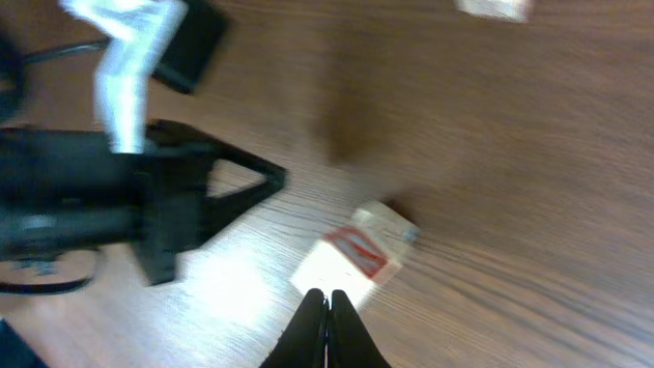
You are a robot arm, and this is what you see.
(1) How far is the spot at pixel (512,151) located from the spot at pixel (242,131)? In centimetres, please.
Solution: approx 20.8 centimetres
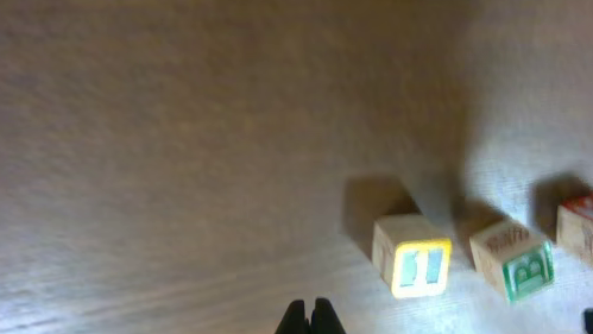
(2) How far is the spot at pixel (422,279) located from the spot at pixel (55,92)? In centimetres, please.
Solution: approx 19.1 centimetres
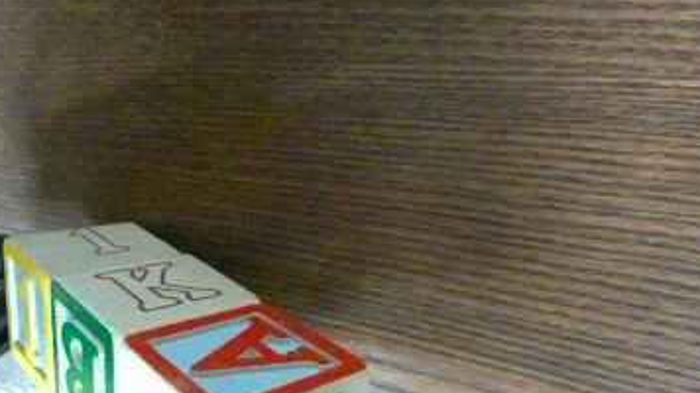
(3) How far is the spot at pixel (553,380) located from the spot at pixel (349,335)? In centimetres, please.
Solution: approx 4.3 centimetres
